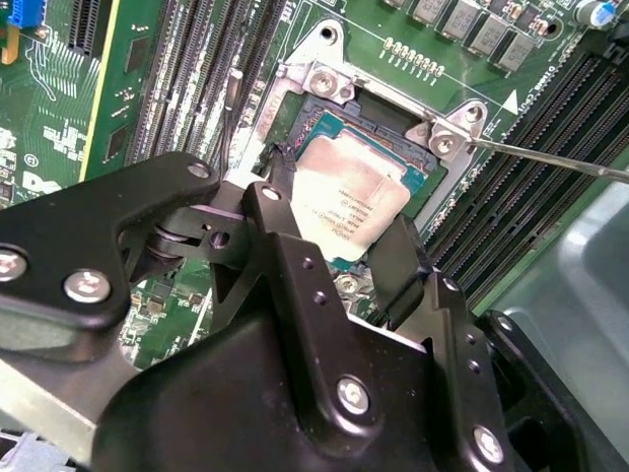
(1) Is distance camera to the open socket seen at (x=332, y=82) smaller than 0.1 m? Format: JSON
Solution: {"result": false}
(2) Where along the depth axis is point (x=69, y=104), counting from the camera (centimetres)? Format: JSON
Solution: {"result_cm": 13.9}
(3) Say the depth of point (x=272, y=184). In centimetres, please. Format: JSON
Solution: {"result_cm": 12.1}
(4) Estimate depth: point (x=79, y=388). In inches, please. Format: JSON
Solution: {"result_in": 2.4}
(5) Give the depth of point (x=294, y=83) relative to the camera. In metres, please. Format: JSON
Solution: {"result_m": 0.133}
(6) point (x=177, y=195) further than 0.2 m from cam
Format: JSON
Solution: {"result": false}
